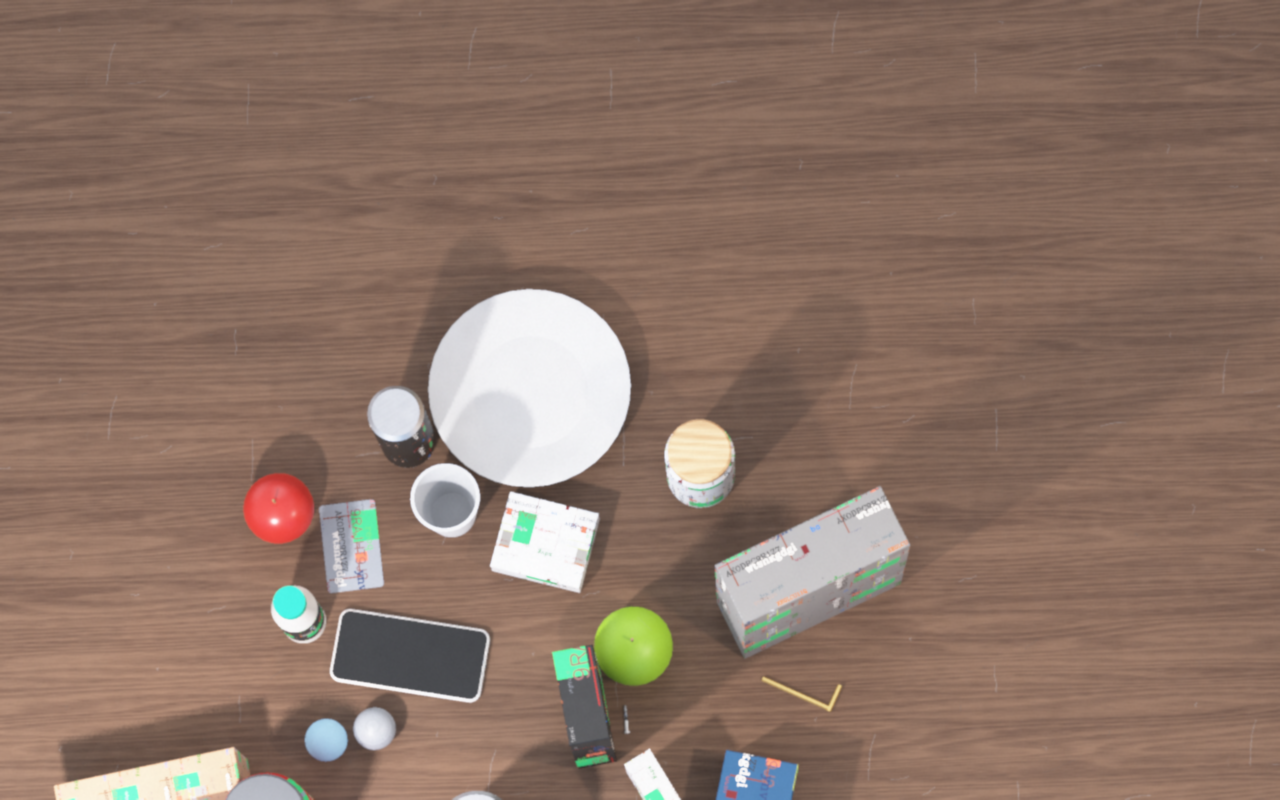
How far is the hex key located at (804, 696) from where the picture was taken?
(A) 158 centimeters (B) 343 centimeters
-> (B) 343 centimeters
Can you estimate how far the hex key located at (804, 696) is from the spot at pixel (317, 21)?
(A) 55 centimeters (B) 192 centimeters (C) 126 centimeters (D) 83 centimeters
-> (D) 83 centimeters
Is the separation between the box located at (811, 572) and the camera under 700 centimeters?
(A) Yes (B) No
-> (A) Yes
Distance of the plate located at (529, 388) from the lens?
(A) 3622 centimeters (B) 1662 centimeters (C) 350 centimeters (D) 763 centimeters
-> (C) 350 centimeters
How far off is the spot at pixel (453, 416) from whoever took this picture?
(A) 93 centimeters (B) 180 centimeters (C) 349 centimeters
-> (C) 349 centimeters
